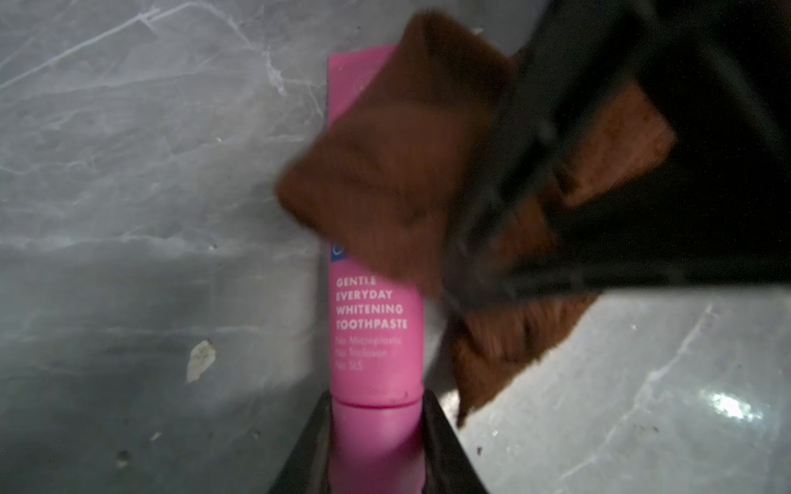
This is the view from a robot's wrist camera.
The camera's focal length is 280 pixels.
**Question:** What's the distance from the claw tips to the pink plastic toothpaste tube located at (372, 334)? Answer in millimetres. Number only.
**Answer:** 29

